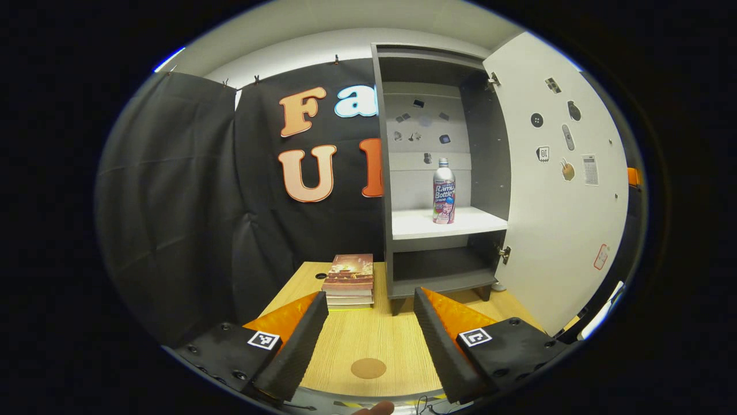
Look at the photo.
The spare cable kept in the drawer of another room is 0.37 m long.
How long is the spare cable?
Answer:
The spare cable is 0.37 m long.
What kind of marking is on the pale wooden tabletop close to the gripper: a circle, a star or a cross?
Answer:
Circle
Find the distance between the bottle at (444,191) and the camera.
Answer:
18.7 inches
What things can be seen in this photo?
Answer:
There is an open cabinet with a bottle on its shelf, a stack of books or magazines, a wooden table, a black curtain with large letters on it, and two gripper jaws.
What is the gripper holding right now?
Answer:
Nothing, its jaws are empty.
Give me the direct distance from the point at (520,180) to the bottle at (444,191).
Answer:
8.7 inches
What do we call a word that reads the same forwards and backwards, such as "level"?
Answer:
A word that reads the same in both directions is called a palindrome.
